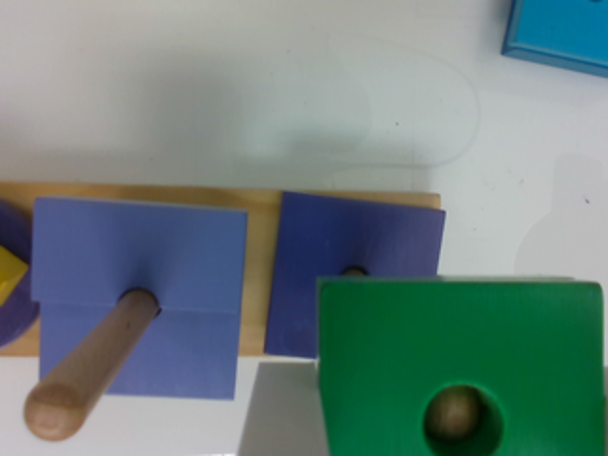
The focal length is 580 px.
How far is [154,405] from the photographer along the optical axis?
304 millimetres

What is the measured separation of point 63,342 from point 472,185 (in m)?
0.213

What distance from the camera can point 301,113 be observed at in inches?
11.91

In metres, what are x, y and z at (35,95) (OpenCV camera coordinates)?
(-0.134, -0.065, 0.291)

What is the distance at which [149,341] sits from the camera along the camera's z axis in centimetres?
22.2

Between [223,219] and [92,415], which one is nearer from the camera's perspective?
[223,219]

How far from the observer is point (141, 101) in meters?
0.295

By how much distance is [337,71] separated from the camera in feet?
0.992

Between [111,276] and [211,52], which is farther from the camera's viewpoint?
[211,52]

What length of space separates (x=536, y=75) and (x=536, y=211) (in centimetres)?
7.3

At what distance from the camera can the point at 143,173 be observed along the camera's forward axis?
297 mm

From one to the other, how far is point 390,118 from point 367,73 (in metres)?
0.026

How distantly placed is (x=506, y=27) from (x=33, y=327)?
0.277m

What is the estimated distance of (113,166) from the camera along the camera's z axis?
0.972 feet

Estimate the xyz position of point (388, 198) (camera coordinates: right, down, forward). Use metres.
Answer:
(0.043, -0.015, 0.302)

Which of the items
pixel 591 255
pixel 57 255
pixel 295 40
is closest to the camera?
pixel 57 255

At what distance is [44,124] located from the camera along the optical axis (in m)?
0.292

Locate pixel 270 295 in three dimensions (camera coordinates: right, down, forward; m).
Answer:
(-0.017, 0.033, 0.285)

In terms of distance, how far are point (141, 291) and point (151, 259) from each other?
0.012m

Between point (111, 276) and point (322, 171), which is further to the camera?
point (322, 171)

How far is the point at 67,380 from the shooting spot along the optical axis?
5.10 inches

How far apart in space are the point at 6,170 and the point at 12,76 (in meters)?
0.046

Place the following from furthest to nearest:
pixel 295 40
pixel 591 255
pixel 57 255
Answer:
pixel 591 255
pixel 295 40
pixel 57 255
